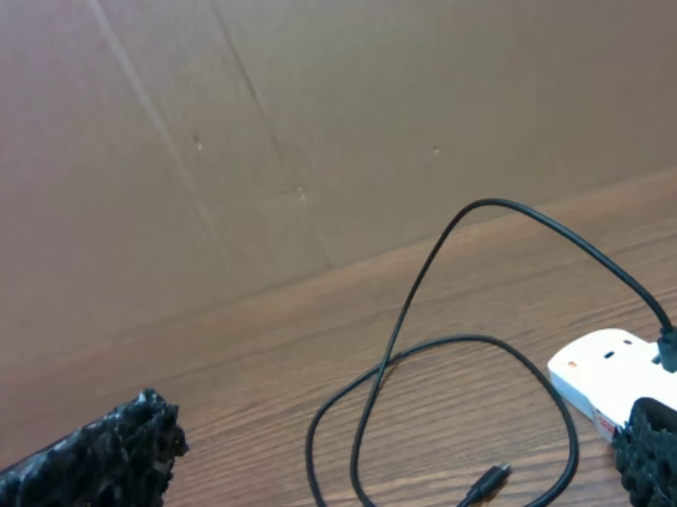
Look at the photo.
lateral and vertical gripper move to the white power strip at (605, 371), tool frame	12cm right and 12cm down
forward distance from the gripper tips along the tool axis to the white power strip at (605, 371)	16cm
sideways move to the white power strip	12cm right
